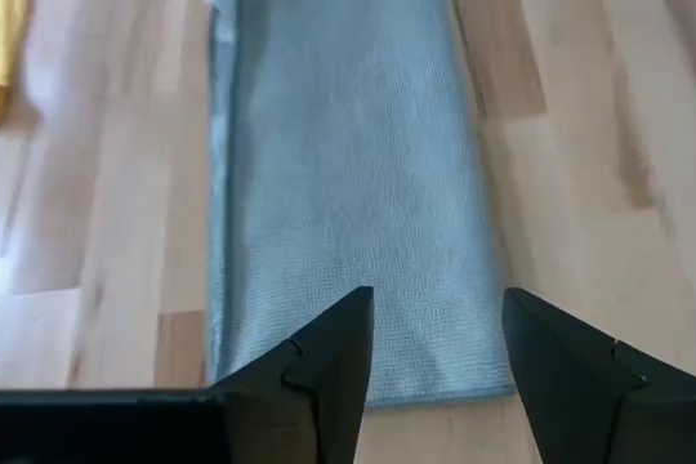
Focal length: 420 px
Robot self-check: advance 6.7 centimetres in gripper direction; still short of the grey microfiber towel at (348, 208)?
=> Yes
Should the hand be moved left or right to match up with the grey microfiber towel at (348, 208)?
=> Left
